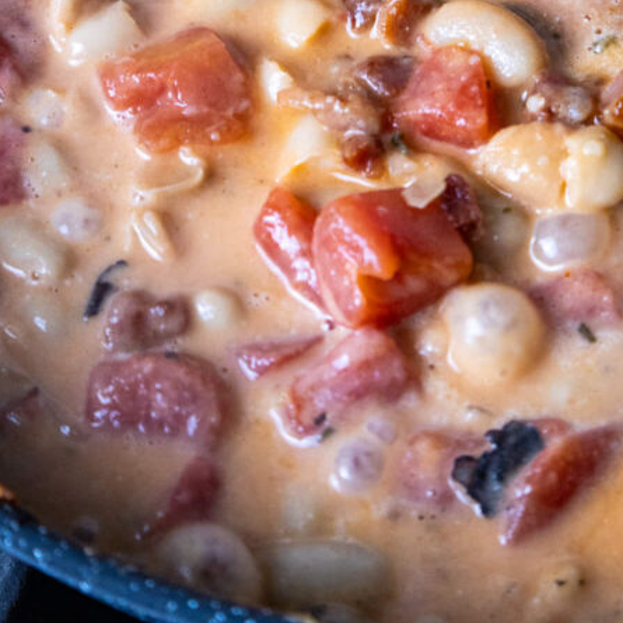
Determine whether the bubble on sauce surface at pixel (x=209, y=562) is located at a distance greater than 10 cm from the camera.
yes

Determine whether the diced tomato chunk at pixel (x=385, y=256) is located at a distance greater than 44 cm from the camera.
no

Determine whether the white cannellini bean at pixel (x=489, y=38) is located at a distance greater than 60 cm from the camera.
no

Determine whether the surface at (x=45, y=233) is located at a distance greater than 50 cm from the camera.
no

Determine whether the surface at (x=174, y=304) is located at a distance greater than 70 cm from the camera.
no

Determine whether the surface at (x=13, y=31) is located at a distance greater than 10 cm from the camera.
yes

